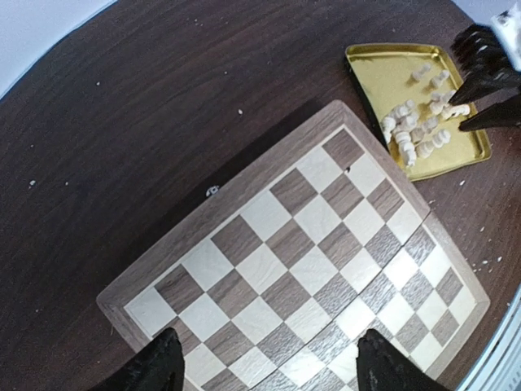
Range to the gold tray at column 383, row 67? Tell me briefly. Answer: Maybe 0.294 m.
what sideways move puts the gripper in line with the gold tray? Tell me briefly. Answer: Roughly 0.140 m to the right for the gold tray.
What's the distance from the claw tips to the board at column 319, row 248? Tell me briefly. Answer: 0.134 m.
